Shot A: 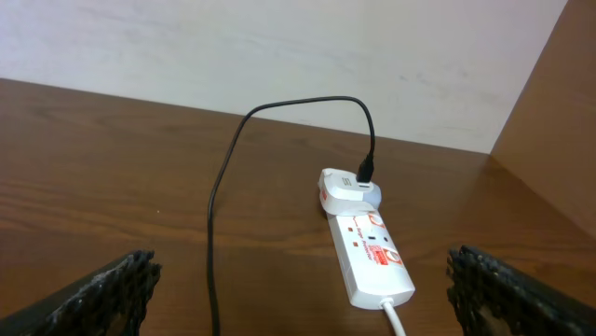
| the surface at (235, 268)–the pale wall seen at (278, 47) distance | 40.6 cm |
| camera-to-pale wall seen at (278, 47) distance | 54.8 cm |
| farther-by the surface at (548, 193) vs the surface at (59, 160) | 17.6 cm |
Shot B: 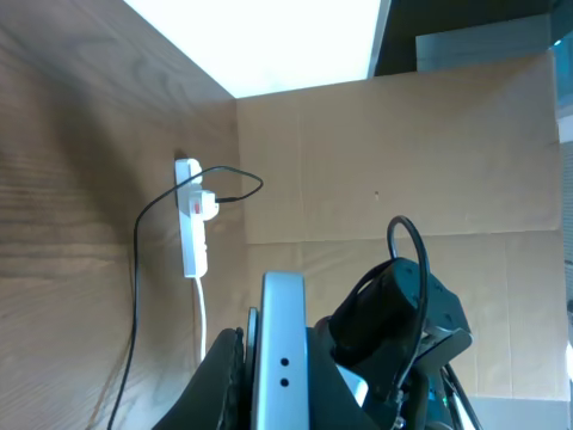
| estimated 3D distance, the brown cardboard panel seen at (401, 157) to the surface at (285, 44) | 42.6 cm |
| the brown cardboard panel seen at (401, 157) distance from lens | 101.1 cm |
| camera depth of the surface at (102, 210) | 45.0 cm |
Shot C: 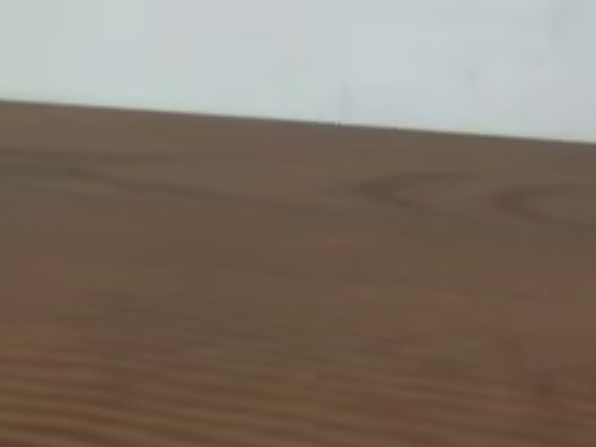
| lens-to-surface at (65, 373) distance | 37.6 cm |
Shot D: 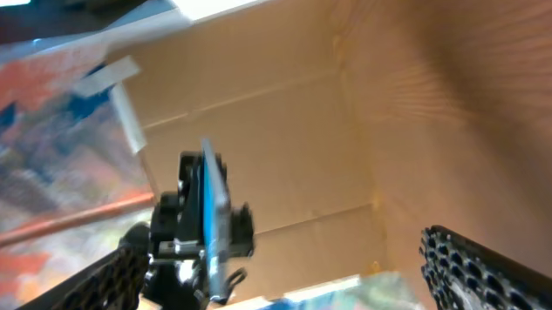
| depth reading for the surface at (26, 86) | 77.0 cm |
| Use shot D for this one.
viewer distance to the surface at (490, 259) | 7.2 cm |
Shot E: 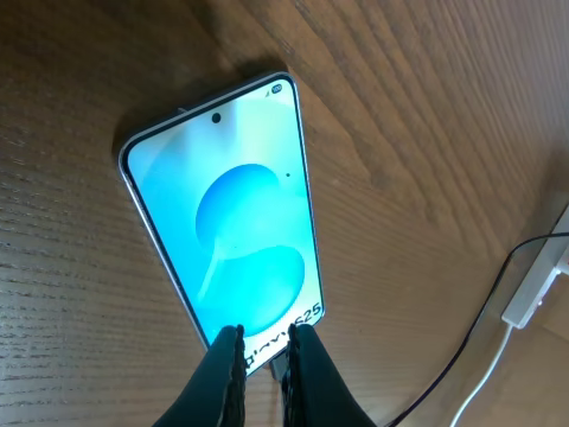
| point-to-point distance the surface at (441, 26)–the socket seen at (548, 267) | 49.9 cm |
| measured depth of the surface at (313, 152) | 17.8 cm |
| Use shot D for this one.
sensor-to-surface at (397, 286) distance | 83.6 cm |
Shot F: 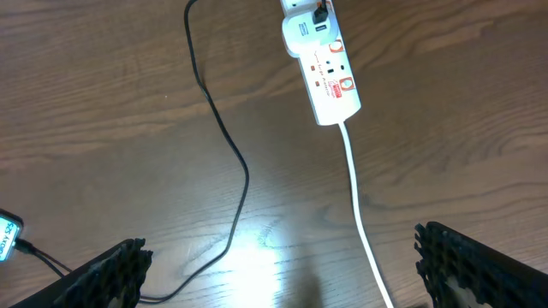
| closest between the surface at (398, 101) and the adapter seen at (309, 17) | the adapter seen at (309, 17) |
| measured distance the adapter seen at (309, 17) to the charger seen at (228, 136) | 19.4 cm |
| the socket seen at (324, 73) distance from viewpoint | 38.1 cm |
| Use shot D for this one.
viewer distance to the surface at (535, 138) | 22.7 cm |
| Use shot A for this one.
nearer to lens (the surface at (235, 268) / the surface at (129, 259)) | the surface at (129, 259) |
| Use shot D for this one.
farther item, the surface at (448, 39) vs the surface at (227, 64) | the surface at (227, 64) |
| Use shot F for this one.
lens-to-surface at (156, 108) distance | 41.0 cm |
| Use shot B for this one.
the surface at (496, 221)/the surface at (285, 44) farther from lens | the surface at (496, 221) |
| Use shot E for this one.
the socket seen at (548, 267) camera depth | 56.9 cm |
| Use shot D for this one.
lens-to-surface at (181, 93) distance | 75.8 cm |
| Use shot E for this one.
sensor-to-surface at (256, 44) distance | 13.7 cm |
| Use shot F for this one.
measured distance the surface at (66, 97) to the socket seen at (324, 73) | 37.9 cm |
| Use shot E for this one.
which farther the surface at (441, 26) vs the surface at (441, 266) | the surface at (441, 266) |
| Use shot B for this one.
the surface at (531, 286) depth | 97.1 cm |
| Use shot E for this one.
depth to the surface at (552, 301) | 89.3 cm |
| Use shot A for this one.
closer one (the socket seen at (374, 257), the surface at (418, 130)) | the socket seen at (374, 257) |
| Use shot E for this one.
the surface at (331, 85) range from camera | 16.9 cm |
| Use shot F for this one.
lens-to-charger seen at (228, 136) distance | 41.2 cm |
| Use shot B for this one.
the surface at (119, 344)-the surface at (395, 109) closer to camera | the surface at (119, 344) |
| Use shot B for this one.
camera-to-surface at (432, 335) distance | 25.9 cm |
